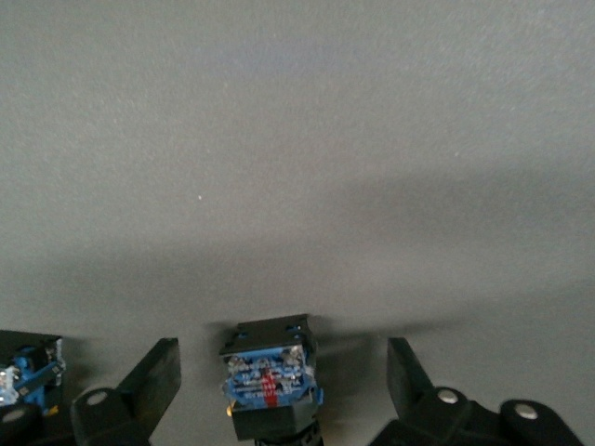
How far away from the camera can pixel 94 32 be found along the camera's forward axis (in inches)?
5.94

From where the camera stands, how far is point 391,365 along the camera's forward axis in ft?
0.46

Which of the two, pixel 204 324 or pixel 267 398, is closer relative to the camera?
pixel 267 398

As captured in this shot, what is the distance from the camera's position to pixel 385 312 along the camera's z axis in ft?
0.53

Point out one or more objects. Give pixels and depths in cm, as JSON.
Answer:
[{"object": "yellow button", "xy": [271, 383], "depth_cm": 14.3}]

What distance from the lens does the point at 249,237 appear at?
0.16 m

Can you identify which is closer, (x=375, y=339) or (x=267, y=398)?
(x=267, y=398)

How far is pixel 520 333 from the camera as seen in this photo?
0.525 feet

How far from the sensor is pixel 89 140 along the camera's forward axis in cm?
15.9

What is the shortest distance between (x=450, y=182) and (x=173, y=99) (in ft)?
0.40

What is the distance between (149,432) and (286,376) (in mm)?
52

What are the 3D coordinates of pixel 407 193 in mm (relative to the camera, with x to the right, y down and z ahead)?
(46, -13, 153)

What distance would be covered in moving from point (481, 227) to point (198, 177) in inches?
4.90

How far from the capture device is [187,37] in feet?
0.49

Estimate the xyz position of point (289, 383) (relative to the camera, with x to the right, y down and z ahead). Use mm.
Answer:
(-4, 64, 143)

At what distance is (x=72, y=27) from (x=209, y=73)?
0.204 ft

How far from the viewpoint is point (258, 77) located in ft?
0.49
